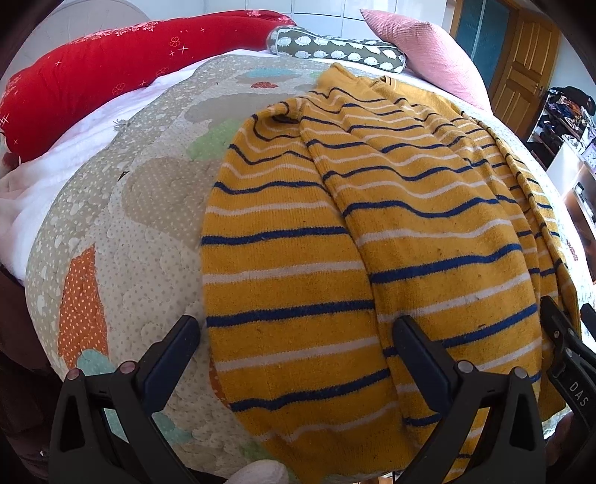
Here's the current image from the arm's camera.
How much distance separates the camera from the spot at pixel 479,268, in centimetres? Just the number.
9.9
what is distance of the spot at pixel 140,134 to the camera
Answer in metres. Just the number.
0.217
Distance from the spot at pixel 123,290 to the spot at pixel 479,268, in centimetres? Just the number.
21.2
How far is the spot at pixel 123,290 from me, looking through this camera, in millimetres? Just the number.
110
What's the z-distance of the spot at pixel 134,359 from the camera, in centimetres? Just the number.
9.6
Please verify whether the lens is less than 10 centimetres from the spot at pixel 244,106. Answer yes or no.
no
